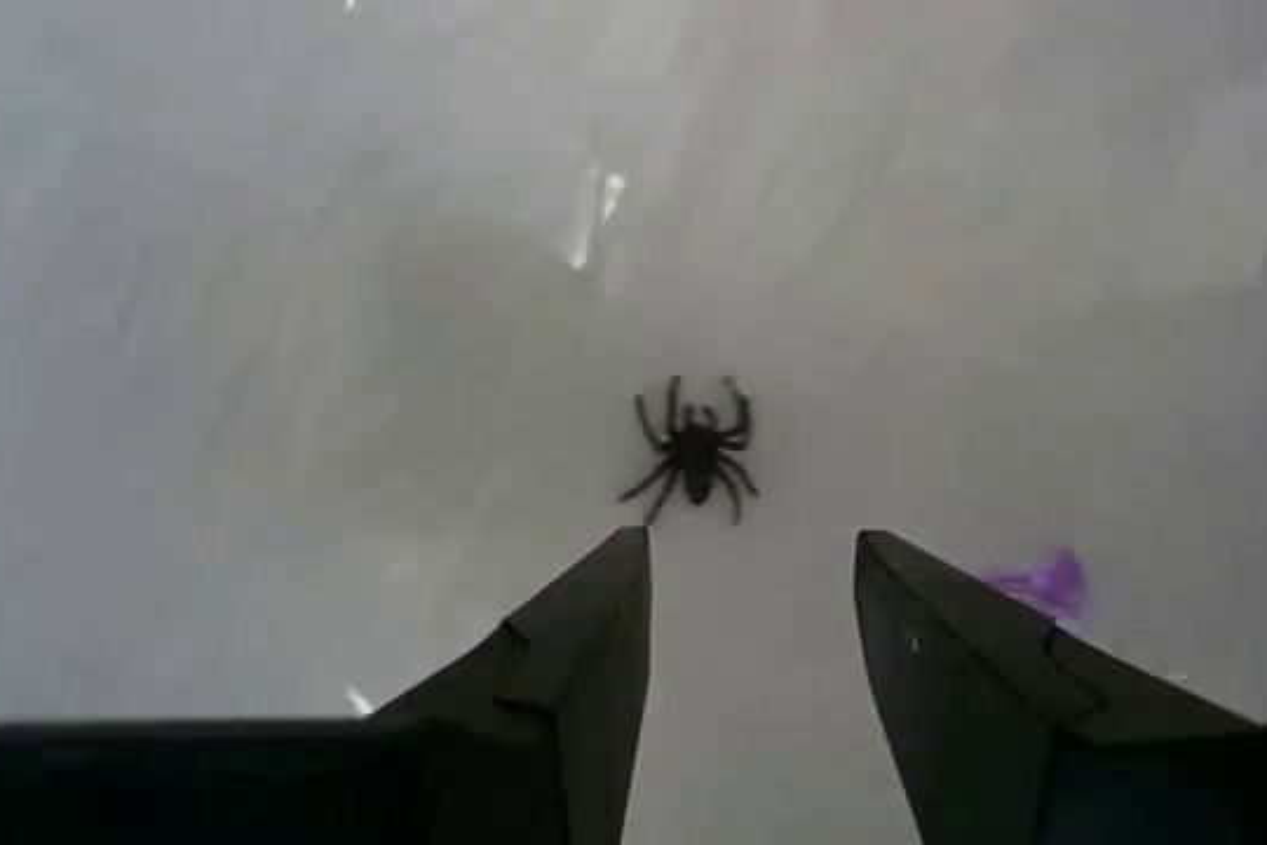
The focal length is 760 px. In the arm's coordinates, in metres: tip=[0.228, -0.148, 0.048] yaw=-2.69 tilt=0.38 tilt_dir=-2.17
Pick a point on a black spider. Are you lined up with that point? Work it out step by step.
Black spider: at (693, 447)
Going straight down, the gripper lands at: (655, 484)
Error right in the picture ≈ 0.009 m
Error up in the picture ≈ 0.008 m
Picture right, in the arm's axes = (cos(yaw), sin(yaw)) = (cos(-2.69), sin(-2.69)) = (-0.900, -0.436)
Picture up, in the arm's axes = (-sin(yaw), cos(yaw)) = (0.436, -0.900)
Move = error right × picture right + error up × picture up = 0.009 × (-0.900, -0.436) + 0.008 × (0.436, -0.900) = (-0.005, -0.011) m
Target = tip + move = (0.228, -0.148) + (-0.005, -0.011) = (0.223, -0.159) m
Distance to move = √((-0.005)² + (-0.011)²) = 0.012 m
Lined up (within 0.02 m)? 0.012 < 0.02, so yes
